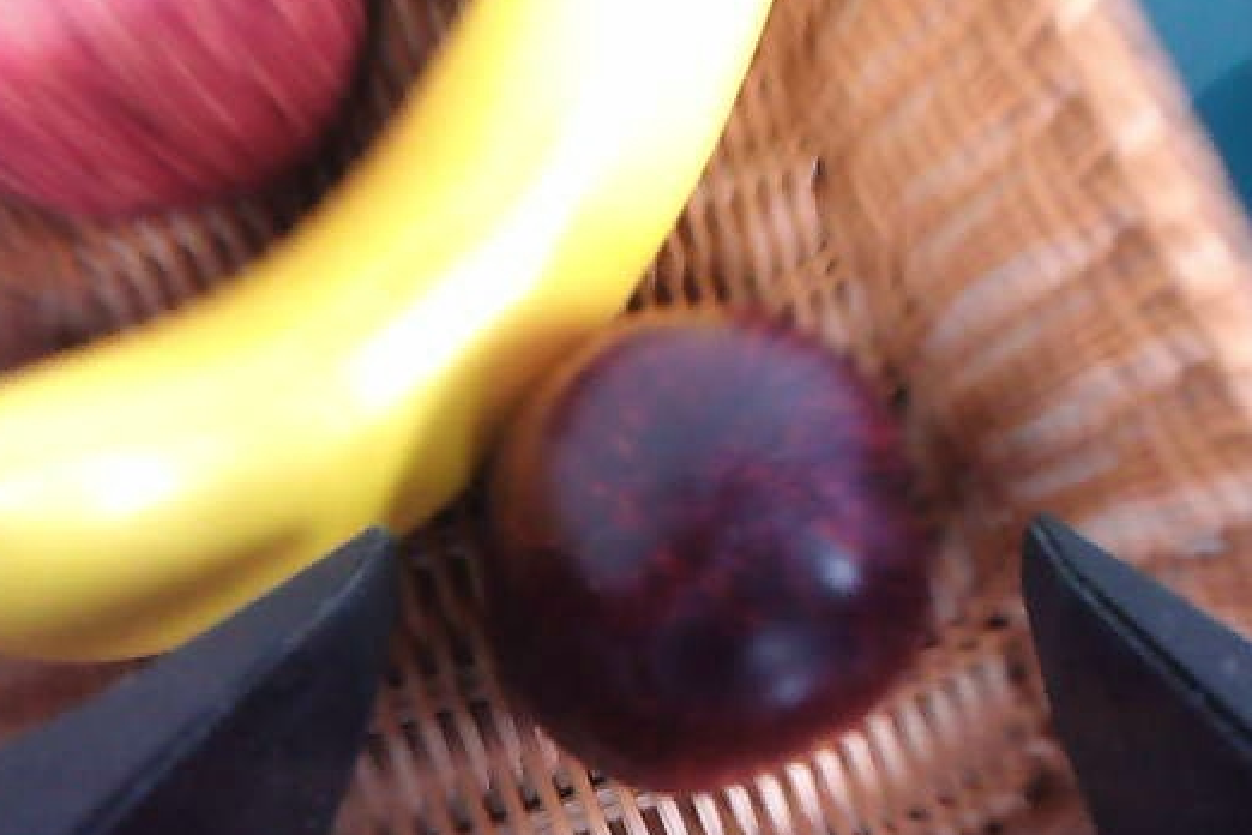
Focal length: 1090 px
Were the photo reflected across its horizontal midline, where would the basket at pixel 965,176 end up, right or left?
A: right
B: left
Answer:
A
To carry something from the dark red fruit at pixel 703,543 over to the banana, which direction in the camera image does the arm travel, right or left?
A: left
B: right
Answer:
A
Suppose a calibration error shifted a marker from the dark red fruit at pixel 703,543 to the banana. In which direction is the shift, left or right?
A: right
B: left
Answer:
B
